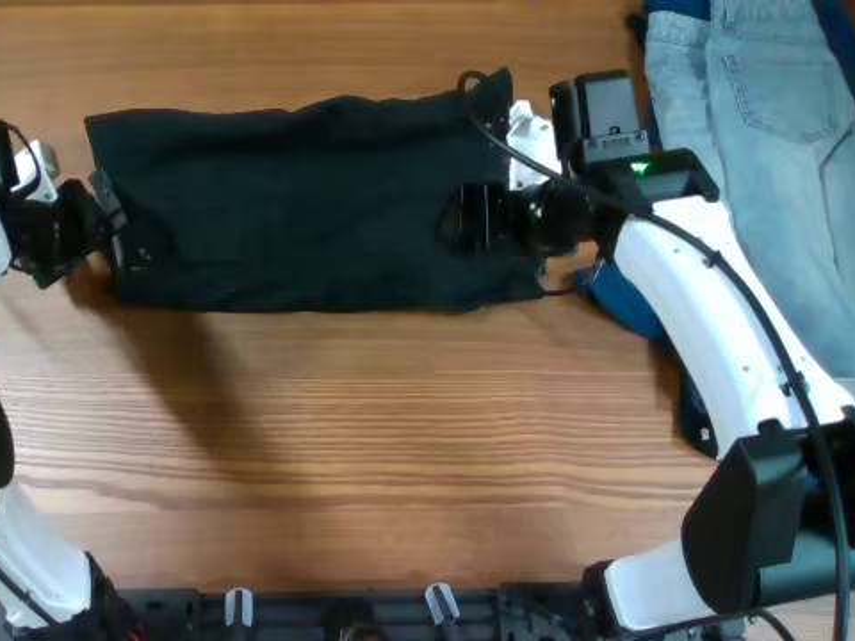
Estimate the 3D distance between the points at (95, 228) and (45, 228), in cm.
5.6
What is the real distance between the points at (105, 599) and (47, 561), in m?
0.10
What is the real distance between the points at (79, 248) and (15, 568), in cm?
35.4
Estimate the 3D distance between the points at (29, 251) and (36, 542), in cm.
29.2
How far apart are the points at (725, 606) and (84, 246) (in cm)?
64.4
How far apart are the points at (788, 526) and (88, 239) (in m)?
0.66
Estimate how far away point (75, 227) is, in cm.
82.8
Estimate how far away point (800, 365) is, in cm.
45.7
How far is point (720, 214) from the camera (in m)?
0.53
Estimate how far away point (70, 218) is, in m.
0.82
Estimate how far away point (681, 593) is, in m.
0.57
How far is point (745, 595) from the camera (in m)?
0.45
